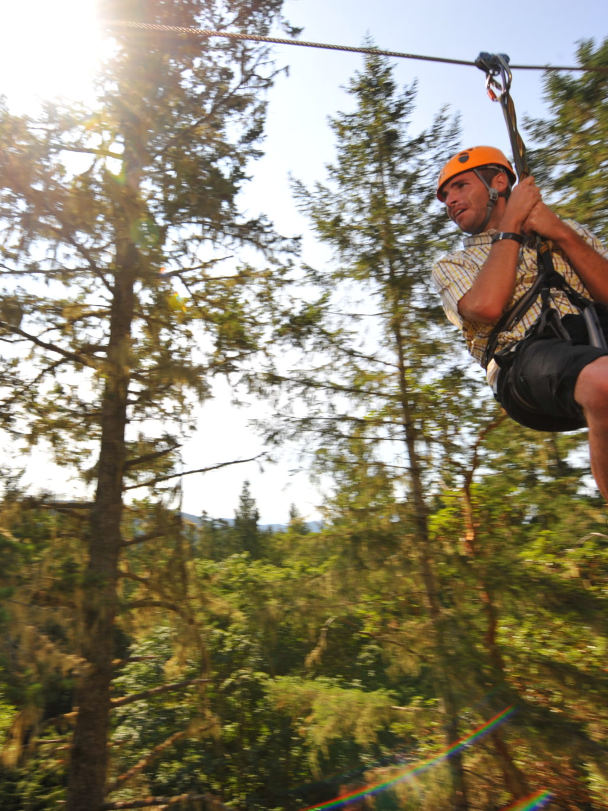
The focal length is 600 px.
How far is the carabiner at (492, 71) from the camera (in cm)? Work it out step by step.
Endpoints: (481, 52), (501, 100)
Actual span: about 22.9 cm
Apparent span = sqrt((501 - 481)^2 + (100 - 52)^2) = 52 px
Depth = focal length * actual span / apparent span = 600 * 22.9 / 52 = 264.2 cm
